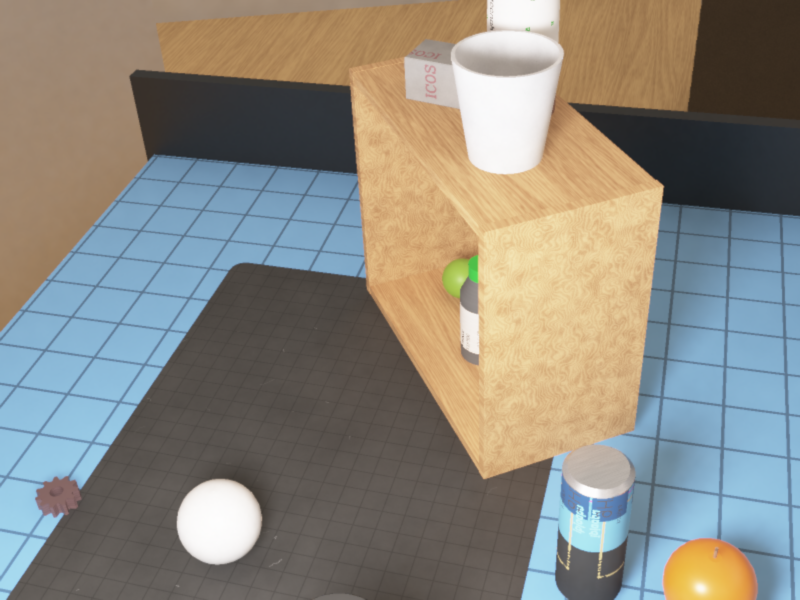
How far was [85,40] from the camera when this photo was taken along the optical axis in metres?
1.991

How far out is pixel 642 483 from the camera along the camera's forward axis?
3.101 ft

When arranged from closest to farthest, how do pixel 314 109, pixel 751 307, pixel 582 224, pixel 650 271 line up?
pixel 582 224, pixel 650 271, pixel 751 307, pixel 314 109

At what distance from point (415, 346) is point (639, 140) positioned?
1.284ft

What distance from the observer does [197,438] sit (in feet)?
3.331

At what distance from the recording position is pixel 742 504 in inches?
36.26

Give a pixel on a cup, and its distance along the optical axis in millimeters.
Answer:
(506, 102), 813 millimeters

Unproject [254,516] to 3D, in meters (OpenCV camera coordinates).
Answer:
(-0.118, 0.176, 0.873)

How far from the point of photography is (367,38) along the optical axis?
3516mm

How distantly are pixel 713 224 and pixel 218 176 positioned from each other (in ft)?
2.053

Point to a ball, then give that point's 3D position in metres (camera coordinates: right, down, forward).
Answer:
(219, 521), at (-0.144, 0.176, 0.853)

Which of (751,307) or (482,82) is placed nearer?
(482,82)

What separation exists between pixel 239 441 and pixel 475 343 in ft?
0.805

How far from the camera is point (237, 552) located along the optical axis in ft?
2.842

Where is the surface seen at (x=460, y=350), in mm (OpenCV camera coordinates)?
(61, 51, 1084)

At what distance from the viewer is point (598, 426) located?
3.197ft

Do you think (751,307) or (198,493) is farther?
(751,307)

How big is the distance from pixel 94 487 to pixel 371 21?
2882mm

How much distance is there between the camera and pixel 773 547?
2.898 feet
